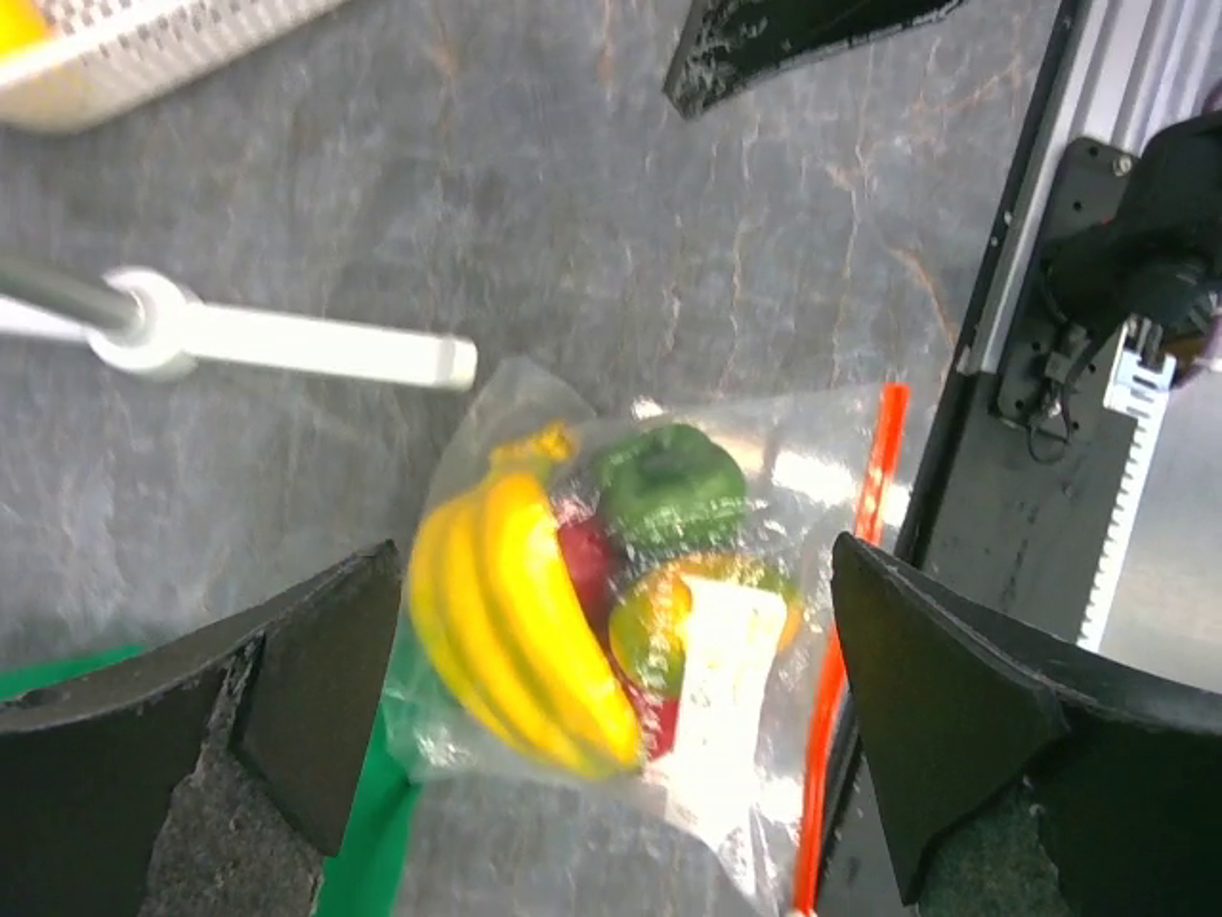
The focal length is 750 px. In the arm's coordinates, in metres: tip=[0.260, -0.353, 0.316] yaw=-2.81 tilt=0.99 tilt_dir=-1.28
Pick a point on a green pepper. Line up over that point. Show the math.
Green pepper: pixel (673, 488)
Where the gripper would land: (590, 547)
Offset right in the picture ≈ 0.039 m
Offset up in the picture ≈ 0.029 m
Picture right, in the arm's axes = (cos(yaw), sin(yaw)) = (cos(-2.81), sin(-2.81)) = (-0.946, -0.326)
Picture up, in the arm's axes = (-sin(yaw), cos(yaw)) = (0.326, -0.946)
Move = offset right · picture right + offset up · picture up = 0.039 · (-0.946, -0.326) + 0.029 · (0.326, -0.946) = (-0.027, -0.040) m
New position = tip + move = (0.260, -0.353) + (-0.027, -0.040) = (0.233, -0.393) m
Distance to move = √((-0.027)² + (-0.040)²) = 0.048 m
Lined up to begin with (within 0.02 m)? 0.048 ≥ 0.02, so no
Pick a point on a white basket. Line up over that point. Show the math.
White basket: pixel (117, 56)
Where the gripper would land: (590, 547)
Offset right in the picture ≈ -0.248 m
Offset up in the picture ≈ 0.254 m
Picture right, in the arm's axes = (cos(yaw), sin(yaw)) = (cos(-2.81), sin(-2.81)) = (-0.946, -0.326)
Picture up, in the arm's axes = (-sin(yaw), cos(yaw)) = (0.326, -0.946)
Move = offset right · picture right + offset up · picture up = -0.248 · (-0.946, -0.326) + 0.254 · (0.326, -0.946) = (0.317, -0.159) m
New position = tip + move = (0.260, -0.353) + (0.317, -0.159) = (0.577, -0.512) m
Distance to move = √(0.317² + (-0.159)²) = 0.355 m
Lined up to begin with (within 0.02 m)? 0.355 ≥ 0.02, so no
